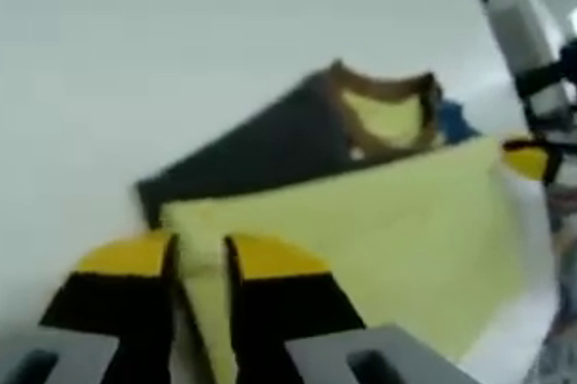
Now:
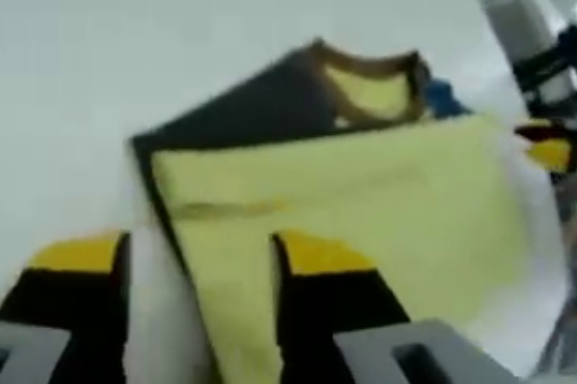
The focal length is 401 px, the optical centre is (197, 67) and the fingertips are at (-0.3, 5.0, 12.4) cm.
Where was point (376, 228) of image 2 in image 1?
[386, 261]
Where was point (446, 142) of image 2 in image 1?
[455, 169]
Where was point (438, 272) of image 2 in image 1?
[440, 298]
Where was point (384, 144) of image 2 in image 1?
[398, 176]
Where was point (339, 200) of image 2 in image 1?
[352, 238]
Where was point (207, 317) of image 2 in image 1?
[211, 355]
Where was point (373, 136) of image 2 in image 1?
[387, 169]
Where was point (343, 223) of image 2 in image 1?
[354, 262]
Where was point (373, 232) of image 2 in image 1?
[382, 265]
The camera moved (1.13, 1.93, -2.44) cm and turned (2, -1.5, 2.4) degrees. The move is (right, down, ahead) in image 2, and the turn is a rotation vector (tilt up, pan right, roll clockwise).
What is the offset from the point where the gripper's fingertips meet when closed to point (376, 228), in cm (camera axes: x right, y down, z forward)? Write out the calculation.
In image 1: (386, 261)
Lens distortion: too large to triangulate
Depth by eye ≈ 21.2 cm
Right of the camera ≈ 10.9 cm
Down from the camera ≈ 9.8 cm
Offset = (right, down, depth) − fingertips = (10.9, 9.8, 21.2) − (-0.3, 5.0, 12.4) = (11.2, 4.8, 8.8) cm
Would closing now pinch that exact spot? no
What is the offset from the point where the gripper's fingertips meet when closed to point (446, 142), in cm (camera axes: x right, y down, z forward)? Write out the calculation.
In image 1: (455, 169)
Lens distortion: too large to triangulate
Depth by eye ≈ 28.6 cm
Right of the camera ≈ 20.9 cm
Down from the camera ≈ 6.3 cm
Offset = (right, down, depth) − fingertips = (20.9, 6.3, 28.6) − (-0.3, 5.0, 12.4) = (21.2, 1.3, 16.2) cm
Would closing now pinch that exact spot? no
